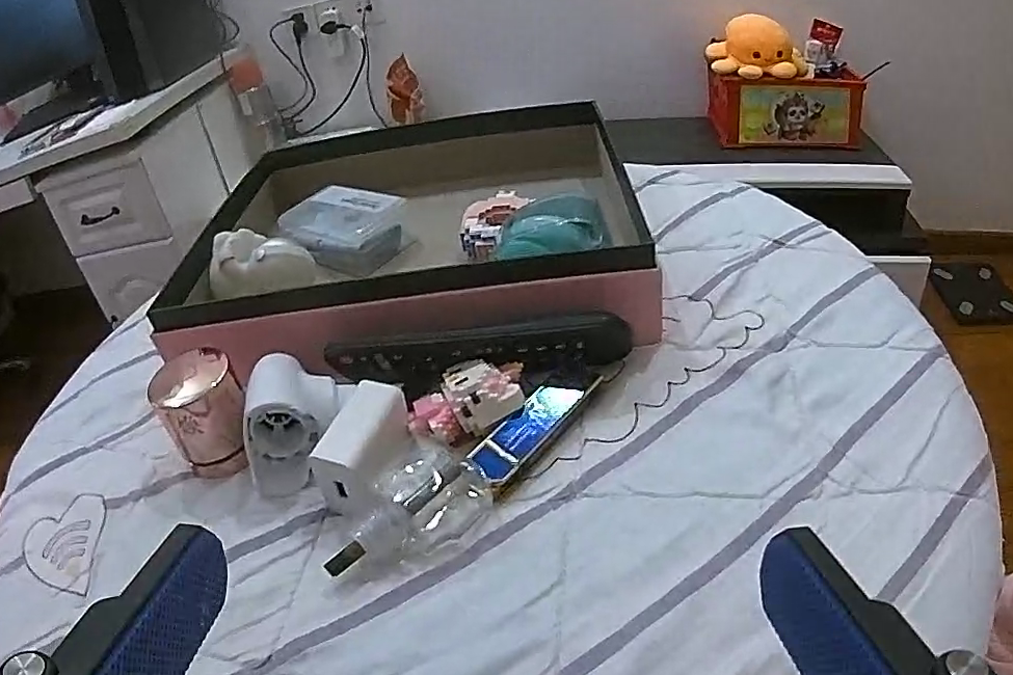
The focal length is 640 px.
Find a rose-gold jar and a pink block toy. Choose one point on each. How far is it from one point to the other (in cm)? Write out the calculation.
Rose-gold jar: pixel (197, 409), depth ≈ 27.6 cm
Pink block toy: pixel (464, 400), depth ≈ 27.9 cm
Offset in the image plane ≈ 12.5 cm
Depth offset = 27.9 - 27.6 = 0.3 cm
Distance = √(offset in the image plane² + depth offset²) = √(12.5² + 0.3²) = 12.5 cm
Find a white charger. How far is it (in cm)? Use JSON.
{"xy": [356, 440], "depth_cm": 26.0}
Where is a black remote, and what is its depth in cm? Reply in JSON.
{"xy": [475, 343], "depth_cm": 29.9}
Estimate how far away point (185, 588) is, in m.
0.09
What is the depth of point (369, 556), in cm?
24.4
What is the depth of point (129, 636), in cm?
7.3
